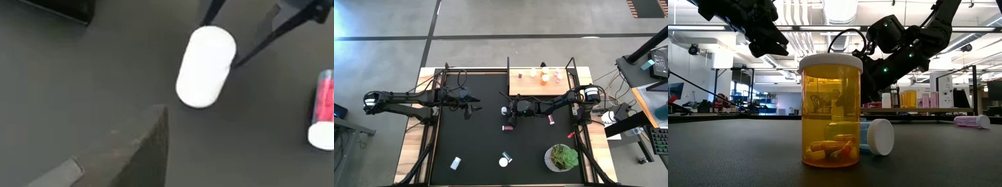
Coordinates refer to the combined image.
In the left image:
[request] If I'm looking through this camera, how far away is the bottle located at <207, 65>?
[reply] 283 mm, roughly.
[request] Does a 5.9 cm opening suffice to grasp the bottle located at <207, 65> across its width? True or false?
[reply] true
